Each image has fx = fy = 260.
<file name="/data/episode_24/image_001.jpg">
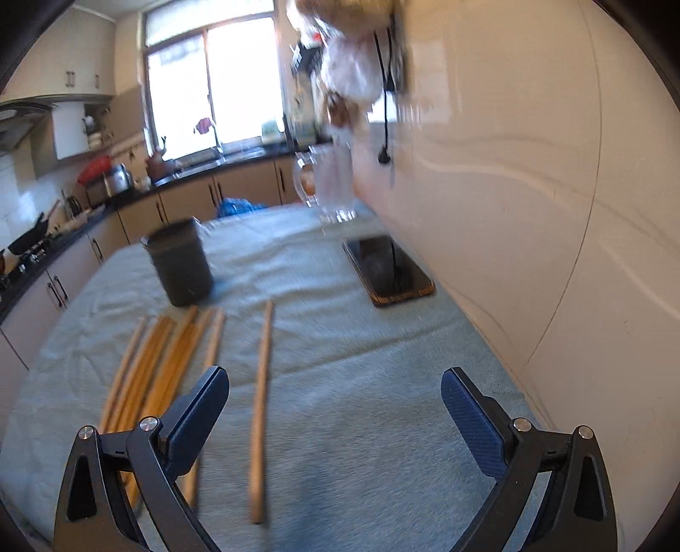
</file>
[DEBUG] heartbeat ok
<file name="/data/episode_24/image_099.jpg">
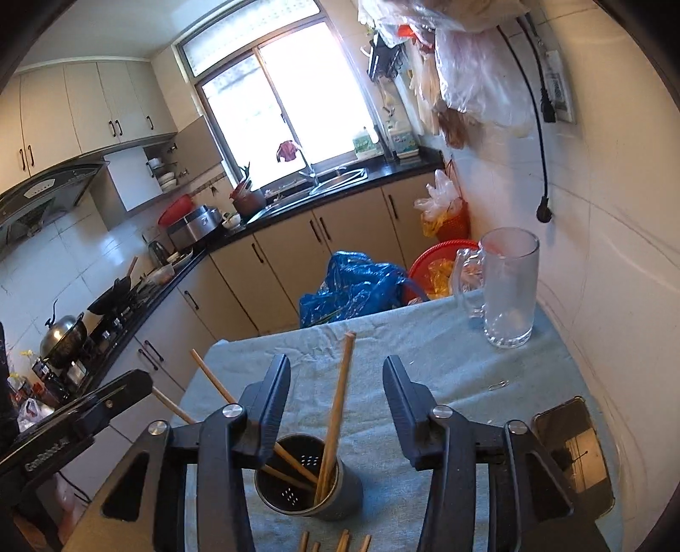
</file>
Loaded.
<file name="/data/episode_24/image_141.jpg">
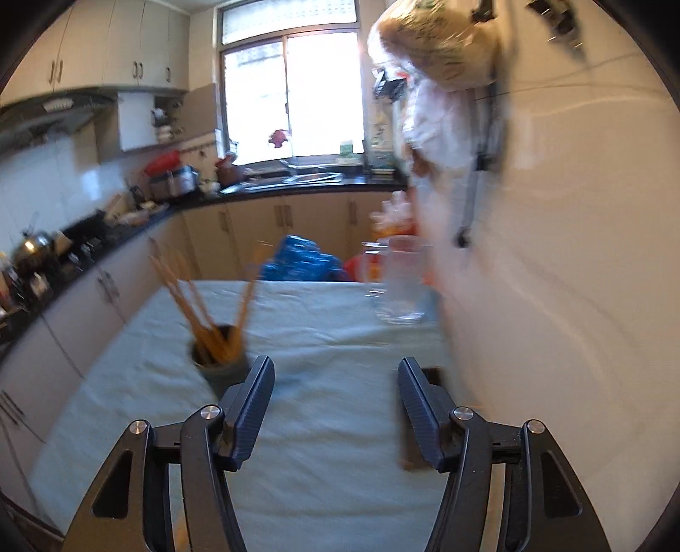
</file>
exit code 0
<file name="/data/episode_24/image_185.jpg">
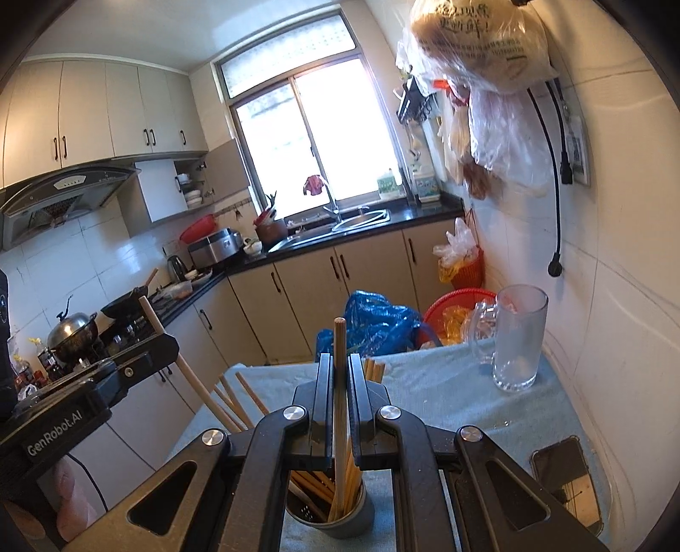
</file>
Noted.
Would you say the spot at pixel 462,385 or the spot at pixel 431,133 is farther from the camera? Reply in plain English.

It's the spot at pixel 431,133.

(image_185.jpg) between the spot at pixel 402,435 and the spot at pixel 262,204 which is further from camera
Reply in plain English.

the spot at pixel 262,204

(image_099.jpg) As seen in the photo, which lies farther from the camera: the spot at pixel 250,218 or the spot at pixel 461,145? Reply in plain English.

The spot at pixel 250,218 sits farther back.

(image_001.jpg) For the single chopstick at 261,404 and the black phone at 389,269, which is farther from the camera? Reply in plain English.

The black phone sits farther back.

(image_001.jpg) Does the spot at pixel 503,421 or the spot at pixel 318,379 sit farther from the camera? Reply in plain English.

The farther one is the spot at pixel 318,379.

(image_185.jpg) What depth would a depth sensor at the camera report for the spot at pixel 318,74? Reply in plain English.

144.9 cm.

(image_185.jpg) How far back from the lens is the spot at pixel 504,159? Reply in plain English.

Roughly 38.9 cm.

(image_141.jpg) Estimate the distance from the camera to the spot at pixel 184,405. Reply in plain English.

Somewhere near 32.9 cm.

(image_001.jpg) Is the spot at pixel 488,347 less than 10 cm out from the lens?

No.

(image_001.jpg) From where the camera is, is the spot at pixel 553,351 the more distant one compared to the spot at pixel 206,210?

No.

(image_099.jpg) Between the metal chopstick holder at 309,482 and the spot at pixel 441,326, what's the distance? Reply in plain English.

I get 30.1 cm.

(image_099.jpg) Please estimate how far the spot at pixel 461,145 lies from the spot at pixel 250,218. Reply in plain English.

Estimated: 132.8 cm.

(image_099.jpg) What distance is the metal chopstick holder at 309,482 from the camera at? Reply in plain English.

It's about 21.0 cm away.

